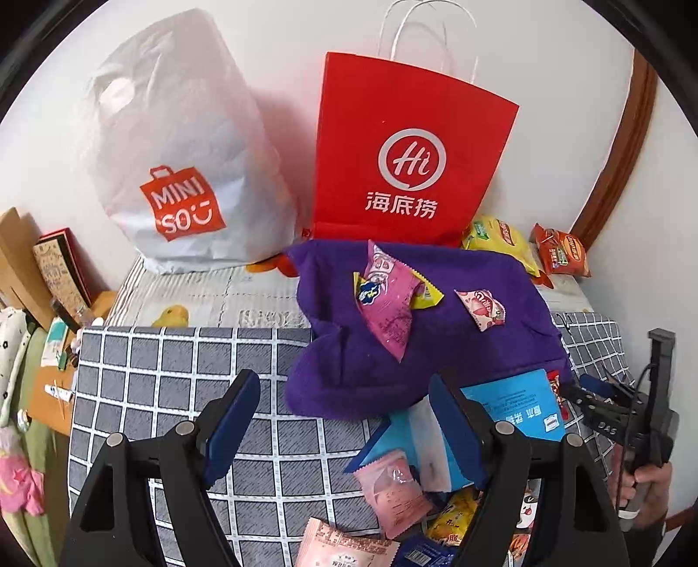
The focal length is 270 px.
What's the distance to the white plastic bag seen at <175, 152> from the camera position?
0.188 m
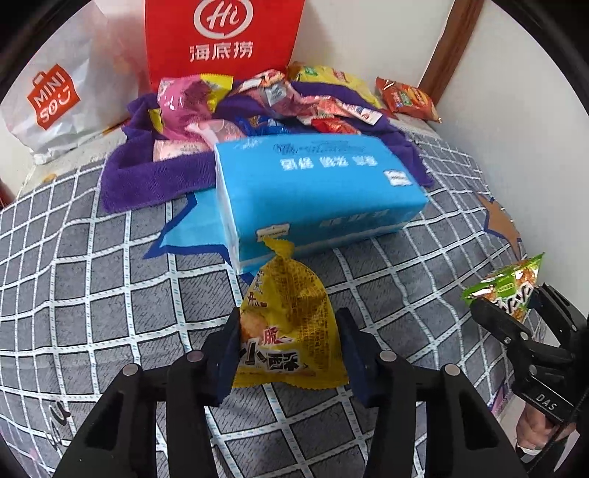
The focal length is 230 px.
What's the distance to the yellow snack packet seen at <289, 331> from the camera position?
0.093 m
